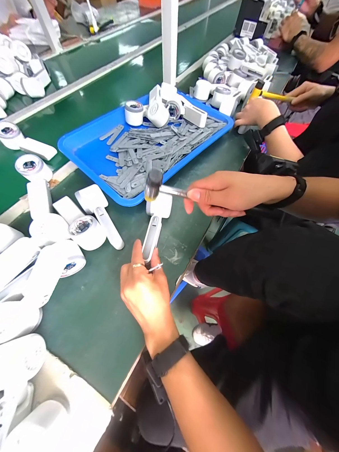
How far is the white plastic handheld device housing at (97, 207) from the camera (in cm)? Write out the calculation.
Edge pixels: (84, 187), (121, 249)
True size ≈ 16.2 cm
Apparent size = √((121 − 84)² + (249 − 187)²) = 72 px
Focal length ≈ 160 px
Distance from the camera = focal length × true size ÷ apparent size = 160 × 16.2 ÷ 72 = 36.0 cm
